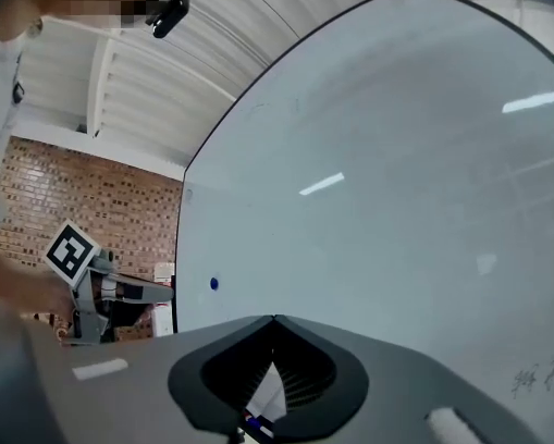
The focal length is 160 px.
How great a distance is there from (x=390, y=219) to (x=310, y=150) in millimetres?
152

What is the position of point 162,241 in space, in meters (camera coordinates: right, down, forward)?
(-1.508, 0.230, 1.898)

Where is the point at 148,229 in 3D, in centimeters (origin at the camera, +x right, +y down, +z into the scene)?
(-165.9, 6.5, 180.3)

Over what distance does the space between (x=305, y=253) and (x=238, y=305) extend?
0.18 m

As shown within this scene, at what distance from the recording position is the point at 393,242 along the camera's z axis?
141mm

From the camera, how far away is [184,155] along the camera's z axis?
2.33m

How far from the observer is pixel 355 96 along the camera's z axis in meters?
0.20

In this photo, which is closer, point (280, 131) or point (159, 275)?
point (280, 131)

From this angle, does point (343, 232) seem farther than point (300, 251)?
No

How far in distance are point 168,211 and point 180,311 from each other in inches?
76.99

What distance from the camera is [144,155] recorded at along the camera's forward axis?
6.446ft

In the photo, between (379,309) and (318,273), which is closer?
(379,309)

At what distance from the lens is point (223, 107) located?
5.709ft

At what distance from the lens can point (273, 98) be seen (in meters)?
0.35

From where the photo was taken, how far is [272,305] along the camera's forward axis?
23.0 centimetres

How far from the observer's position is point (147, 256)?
1700 millimetres

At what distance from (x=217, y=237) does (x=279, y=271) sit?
22.8 centimetres

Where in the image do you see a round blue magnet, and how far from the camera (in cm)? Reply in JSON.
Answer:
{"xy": [212, 283], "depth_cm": 37.8}
